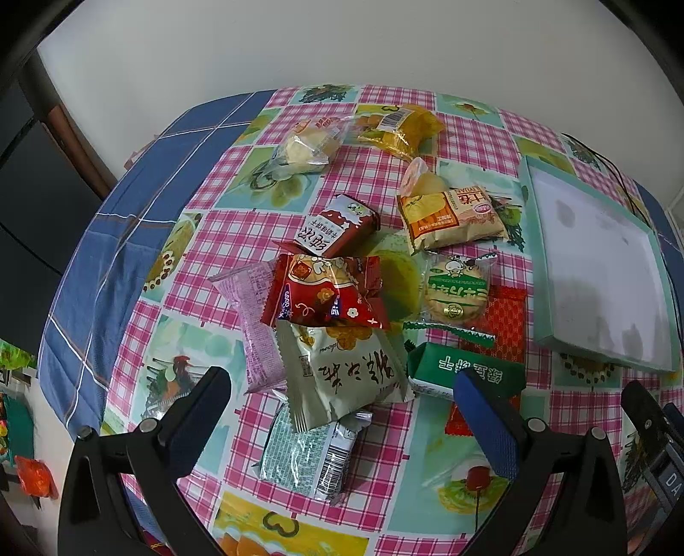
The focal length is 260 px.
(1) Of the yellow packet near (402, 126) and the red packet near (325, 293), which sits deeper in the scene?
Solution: the yellow packet
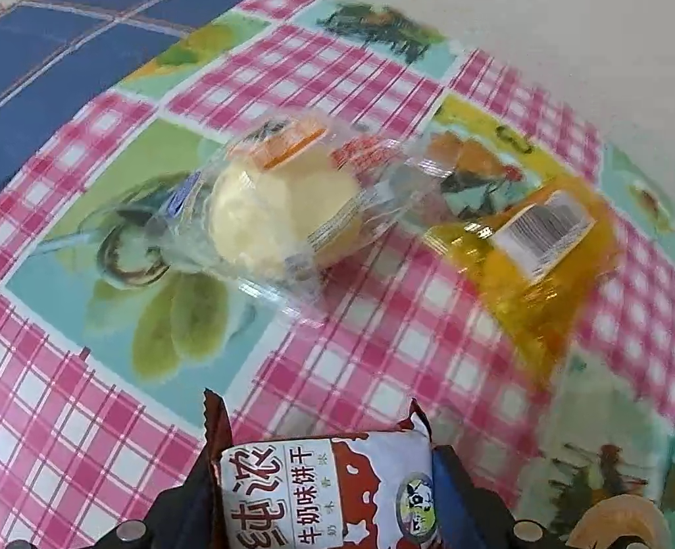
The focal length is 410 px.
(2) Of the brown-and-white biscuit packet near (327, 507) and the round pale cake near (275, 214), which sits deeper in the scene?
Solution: the round pale cake
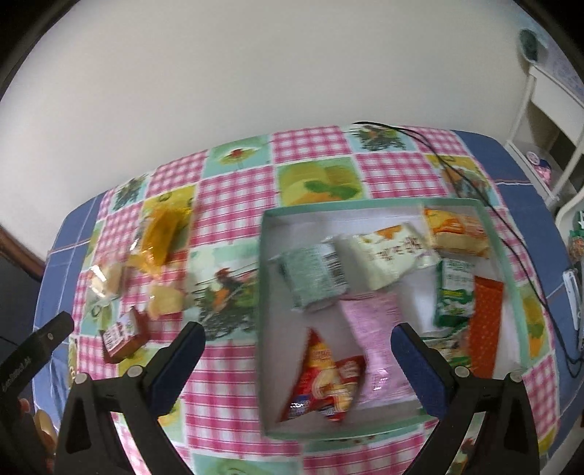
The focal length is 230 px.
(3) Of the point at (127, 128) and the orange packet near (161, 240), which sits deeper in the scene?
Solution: the point at (127, 128)
